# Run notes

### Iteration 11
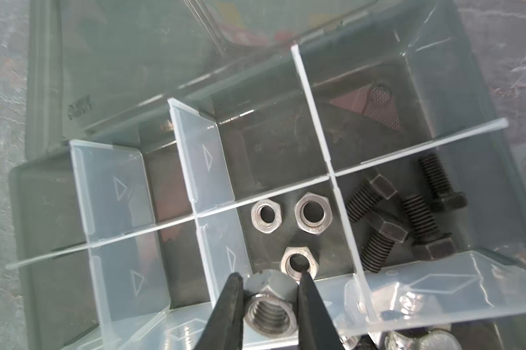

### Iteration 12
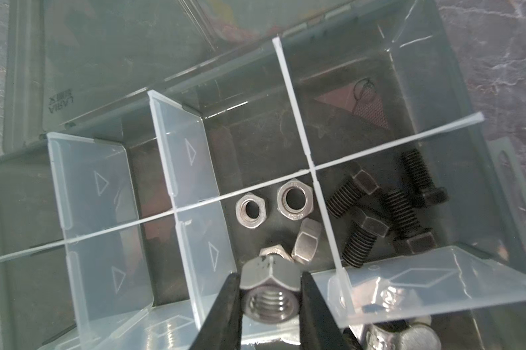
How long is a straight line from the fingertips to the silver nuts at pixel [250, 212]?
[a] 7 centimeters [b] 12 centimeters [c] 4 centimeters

[a]

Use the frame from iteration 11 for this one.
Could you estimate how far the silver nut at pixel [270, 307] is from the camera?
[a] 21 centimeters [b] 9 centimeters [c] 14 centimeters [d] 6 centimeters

[b]

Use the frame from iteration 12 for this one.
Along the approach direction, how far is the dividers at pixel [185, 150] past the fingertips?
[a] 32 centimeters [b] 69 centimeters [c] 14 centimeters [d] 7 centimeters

[d]

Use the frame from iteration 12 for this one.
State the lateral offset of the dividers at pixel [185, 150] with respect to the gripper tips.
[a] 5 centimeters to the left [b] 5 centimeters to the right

[a]

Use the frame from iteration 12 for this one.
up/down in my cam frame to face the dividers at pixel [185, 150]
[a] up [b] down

[a]

